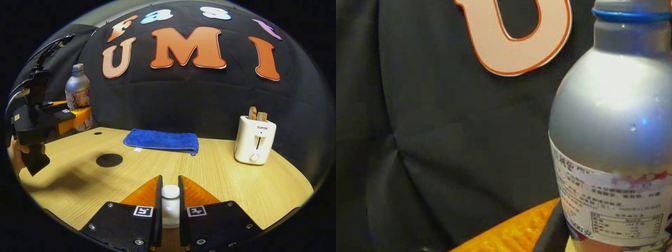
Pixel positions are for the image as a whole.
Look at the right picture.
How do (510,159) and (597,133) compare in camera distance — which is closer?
(597,133)

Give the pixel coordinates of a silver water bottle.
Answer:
(629,109)

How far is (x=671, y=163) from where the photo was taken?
0.072 meters

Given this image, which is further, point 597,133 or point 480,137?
point 480,137

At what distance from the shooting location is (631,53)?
0.241 ft

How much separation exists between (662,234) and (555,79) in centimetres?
41.0

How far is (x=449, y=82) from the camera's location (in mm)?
635

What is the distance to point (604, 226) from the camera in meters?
0.099

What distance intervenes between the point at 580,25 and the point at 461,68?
299 mm

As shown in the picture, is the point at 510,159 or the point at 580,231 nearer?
the point at 580,231

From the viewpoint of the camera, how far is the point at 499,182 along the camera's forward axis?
0.619 meters

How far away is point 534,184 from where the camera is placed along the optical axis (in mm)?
573

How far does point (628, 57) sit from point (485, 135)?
0.535 m

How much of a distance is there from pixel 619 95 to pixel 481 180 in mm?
597

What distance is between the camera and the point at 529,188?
1.912 feet

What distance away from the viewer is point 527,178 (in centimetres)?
57.6

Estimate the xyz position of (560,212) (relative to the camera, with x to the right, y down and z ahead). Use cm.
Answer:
(2.5, 5.2, 13.5)

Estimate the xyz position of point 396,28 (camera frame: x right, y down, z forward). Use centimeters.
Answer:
(-35.8, -29.7, 74.5)
